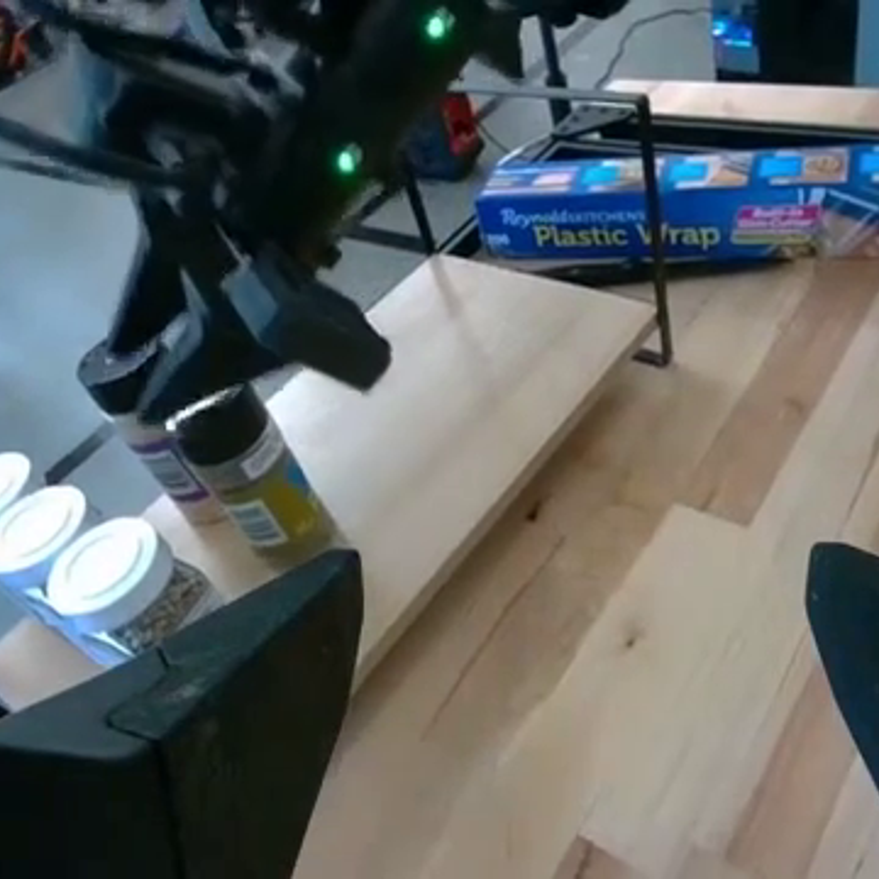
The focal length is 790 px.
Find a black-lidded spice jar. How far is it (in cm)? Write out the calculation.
Location: (235, 450)
Endpoints: (220, 502), (291, 455)
Size in the image = √((291 − 220)² + (502 − 455)²) = 85 px
True size ≈ 4.0 cm
Distance = focal length × true size / size in the image = 790 × 4.0 / 85 = 37.2 cm
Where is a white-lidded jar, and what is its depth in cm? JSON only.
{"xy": [125, 594], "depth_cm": 28.7}
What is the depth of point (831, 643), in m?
0.099
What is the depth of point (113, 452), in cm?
194.7
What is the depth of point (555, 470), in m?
0.485
